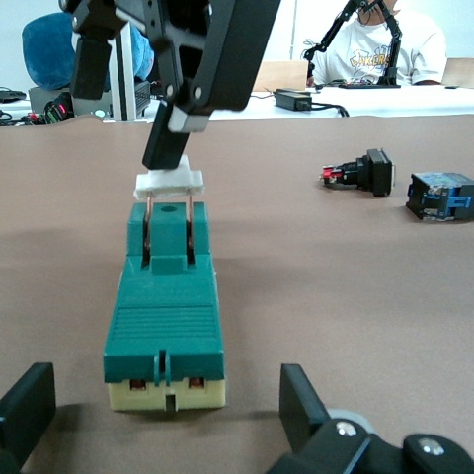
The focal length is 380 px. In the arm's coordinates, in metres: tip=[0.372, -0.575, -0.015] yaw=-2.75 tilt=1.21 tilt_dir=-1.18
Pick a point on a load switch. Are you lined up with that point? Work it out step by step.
Load switch: pixel (166, 314)
Where the gripper would land if lowered straight down: (167, 385)
Gap right in the image ≈ 0.001 m
Gap up in the image ≈ 0.002 m
Image right, in the arm's axes = (cos(yaw), sin(yaw)) = (cos(-2.75), sin(-2.75)) = (-0.924, -0.382)
Image up, in the arm's axes = (-sin(yaw), cos(yaw)) = (0.382, -0.924)
Move = gap right × image right + gap up × image up = 0.001 × (-0.924, -0.382) + 0.002 × (0.382, -0.924) = (0.000, -0.002) m
New position = tip + move = (0.372, -0.575) + (0.000, -0.002) = (0.372, -0.577) m
Length of the move = √(0.000² + (-0.002)²) = 0.002 m
Lined up (within 0.02 m)? 0.002 < 0.02, so yes
